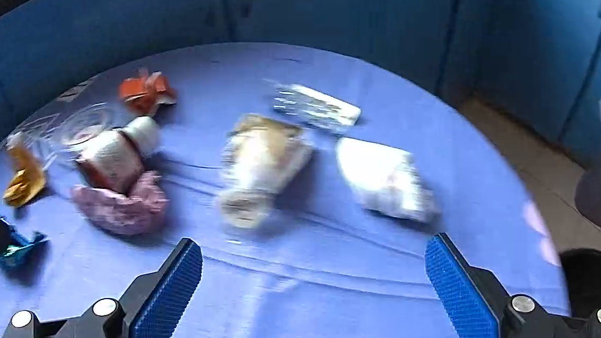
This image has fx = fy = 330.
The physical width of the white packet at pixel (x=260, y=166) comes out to 3.0in.
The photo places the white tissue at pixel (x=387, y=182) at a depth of 7.8in.
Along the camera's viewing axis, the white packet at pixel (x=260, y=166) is 7.7in out.
